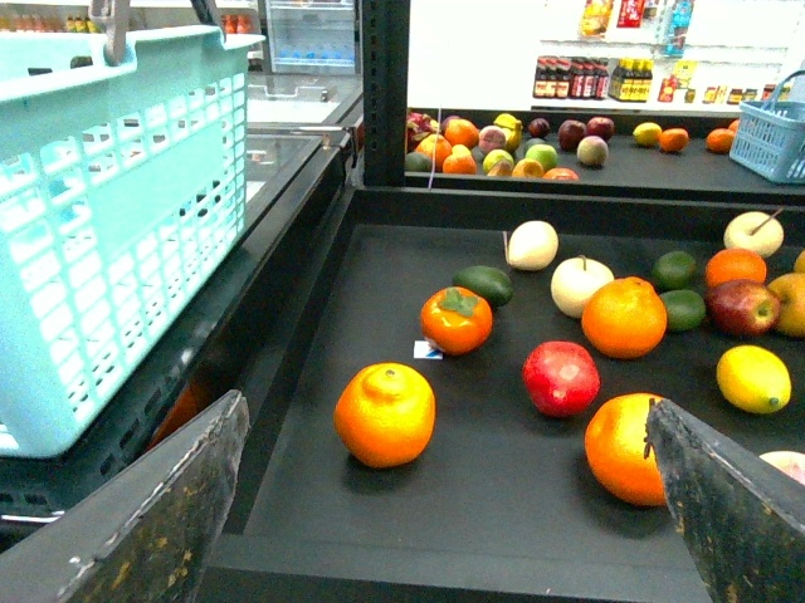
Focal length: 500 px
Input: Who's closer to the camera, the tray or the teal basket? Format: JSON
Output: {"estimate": "teal basket"}
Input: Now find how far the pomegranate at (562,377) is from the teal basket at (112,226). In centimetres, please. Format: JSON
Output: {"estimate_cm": 42.4}
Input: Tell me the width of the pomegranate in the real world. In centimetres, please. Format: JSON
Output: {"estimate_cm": 7.8}
